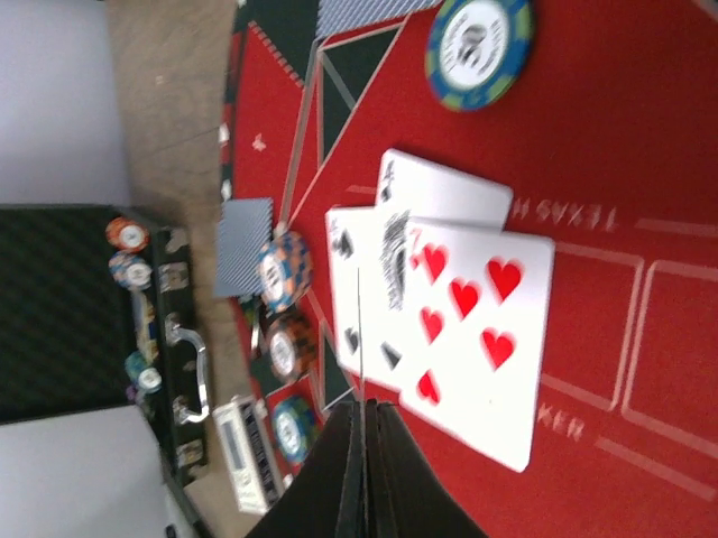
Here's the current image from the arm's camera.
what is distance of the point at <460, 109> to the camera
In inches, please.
about 6 in
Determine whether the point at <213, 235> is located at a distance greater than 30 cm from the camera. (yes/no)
yes
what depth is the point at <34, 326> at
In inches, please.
about 23 in
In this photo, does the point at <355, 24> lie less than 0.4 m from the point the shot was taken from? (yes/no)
yes
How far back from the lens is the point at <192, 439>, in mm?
about 487 mm
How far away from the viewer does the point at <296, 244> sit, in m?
about 0.25 m
